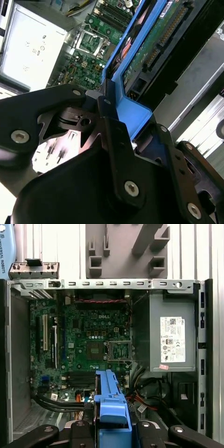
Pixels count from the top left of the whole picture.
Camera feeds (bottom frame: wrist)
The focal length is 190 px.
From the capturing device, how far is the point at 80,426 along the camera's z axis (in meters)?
0.105

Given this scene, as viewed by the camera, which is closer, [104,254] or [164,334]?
[164,334]

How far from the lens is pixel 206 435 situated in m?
0.317

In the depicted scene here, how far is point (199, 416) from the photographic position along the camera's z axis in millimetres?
317

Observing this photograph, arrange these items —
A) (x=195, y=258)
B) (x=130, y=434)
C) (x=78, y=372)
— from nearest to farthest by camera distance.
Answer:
(x=130, y=434) → (x=78, y=372) → (x=195, y=258)

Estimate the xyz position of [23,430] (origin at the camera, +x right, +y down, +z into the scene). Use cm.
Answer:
(-16.1, 17.2, 32.0)

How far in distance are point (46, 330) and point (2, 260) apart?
190mm

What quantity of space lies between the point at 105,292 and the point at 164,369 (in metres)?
0.164

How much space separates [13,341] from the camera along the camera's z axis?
1.027 feet

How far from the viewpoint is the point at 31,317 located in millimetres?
438

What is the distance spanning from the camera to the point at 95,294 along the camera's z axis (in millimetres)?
311

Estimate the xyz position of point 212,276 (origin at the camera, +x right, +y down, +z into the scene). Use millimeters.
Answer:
(259, -153, 494)

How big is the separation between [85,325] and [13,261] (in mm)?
223

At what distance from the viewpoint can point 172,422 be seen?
1.229 ft

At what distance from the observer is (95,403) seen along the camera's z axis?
0.142 m

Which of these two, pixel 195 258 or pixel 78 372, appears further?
pixel 195 258

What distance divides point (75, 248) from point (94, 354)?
273 mm
